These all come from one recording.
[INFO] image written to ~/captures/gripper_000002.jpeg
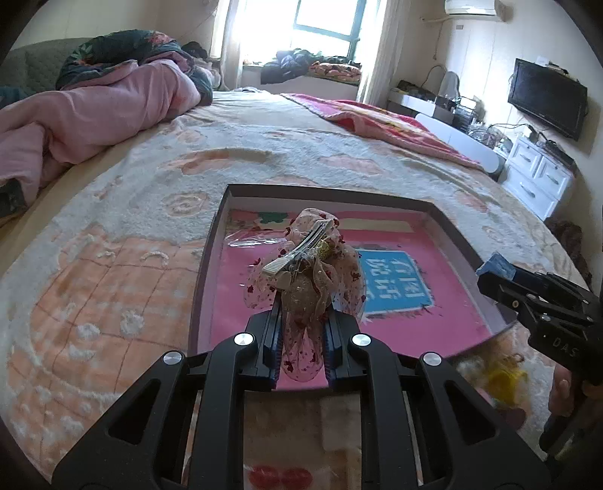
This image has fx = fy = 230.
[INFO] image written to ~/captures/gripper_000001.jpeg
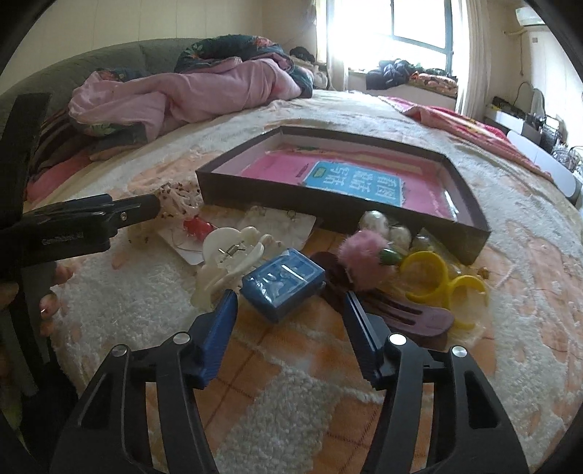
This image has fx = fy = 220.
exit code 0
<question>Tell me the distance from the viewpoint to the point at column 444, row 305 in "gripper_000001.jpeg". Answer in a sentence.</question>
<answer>The point at column 444, row 305 in "gripper_000001.jpeg" sits about 11.1 cm away.</answer>
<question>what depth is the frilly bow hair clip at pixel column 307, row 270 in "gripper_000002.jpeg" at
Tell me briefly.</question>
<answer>10.6 cm from the camera.</answer>
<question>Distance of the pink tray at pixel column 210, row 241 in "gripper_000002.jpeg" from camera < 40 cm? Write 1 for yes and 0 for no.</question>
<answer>1</answer>
